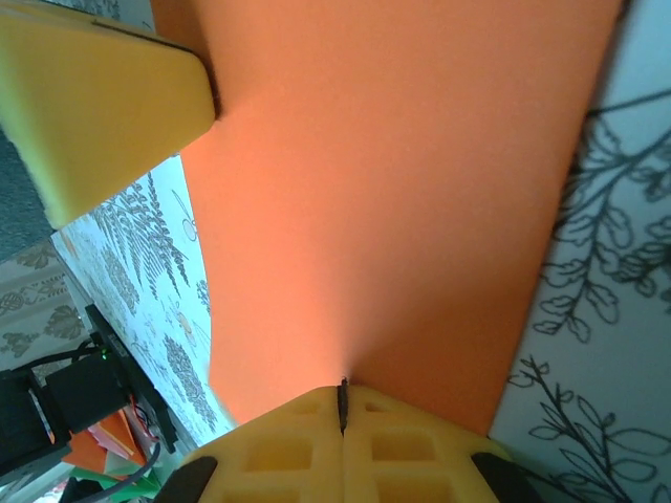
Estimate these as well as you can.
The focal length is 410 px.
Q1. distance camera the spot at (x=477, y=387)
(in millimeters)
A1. 64 mm

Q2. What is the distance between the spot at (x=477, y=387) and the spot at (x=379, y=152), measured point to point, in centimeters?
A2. 3.9 cm

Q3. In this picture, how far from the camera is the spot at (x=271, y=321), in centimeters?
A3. 11.2 cm

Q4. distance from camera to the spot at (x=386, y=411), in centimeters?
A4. 7.7 cm

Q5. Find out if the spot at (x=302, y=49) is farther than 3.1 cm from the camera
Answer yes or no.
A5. Yes

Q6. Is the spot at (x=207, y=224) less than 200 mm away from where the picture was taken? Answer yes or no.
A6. Yes

